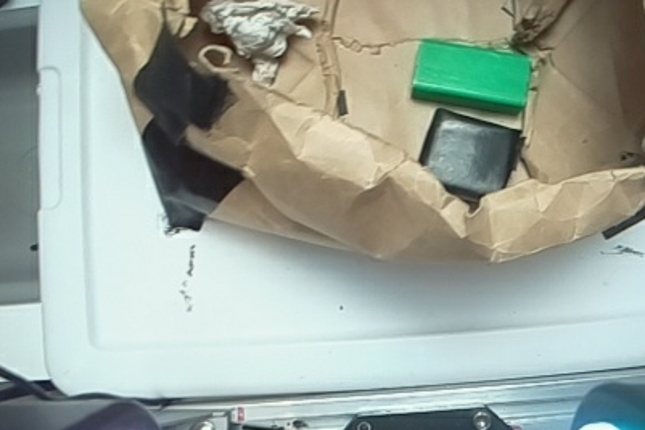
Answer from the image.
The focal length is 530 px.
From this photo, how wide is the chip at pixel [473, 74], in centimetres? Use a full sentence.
The true width of the chip at pixel [473, 74] is 3.3 cm.

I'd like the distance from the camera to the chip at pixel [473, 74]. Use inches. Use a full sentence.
The z-distance from the camera to the chip at pixel [473, 74] is 11.1 in.

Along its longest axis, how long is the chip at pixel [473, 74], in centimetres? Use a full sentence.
The maximum extent of the chip at pixel [473, 74] is roughly 6.2 cm.

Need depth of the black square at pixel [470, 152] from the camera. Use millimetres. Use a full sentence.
The black square at pixel [470, 152] sits 278 mm from the camera.

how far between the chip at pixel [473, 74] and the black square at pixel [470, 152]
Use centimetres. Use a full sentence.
As the crow flies, the chip at pixel [473, 74] to the black square at pixel [470, 152] is 4.2 cm.

